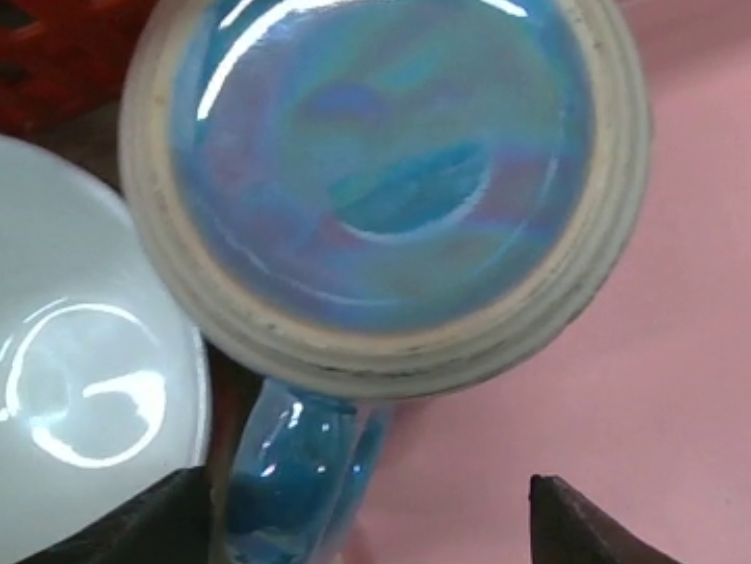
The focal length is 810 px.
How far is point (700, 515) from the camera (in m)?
0.229
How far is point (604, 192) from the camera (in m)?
0.119
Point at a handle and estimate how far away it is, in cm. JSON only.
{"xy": [308, 448], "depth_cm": 13.7}
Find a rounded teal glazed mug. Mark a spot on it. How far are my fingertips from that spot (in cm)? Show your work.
Where the fingertips would meet: at (367, 490), depth ≈ 14.8 cm
Rounded teal glazed mug: at (387, 111), depth ≈ 12.2 cm
Ahead = object depth − fingertip depth = 12.2 − 14.8 = -2.6 cm
Right of the fingertips ≈ 0.4 cm
Down from the fingertips ≈ -6.1 cm
Distance = √(ahead² + right² + down²) = √((-2.6)² + 0.4² + (-6.1)²) = 6.6 cm
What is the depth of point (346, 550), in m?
0.231
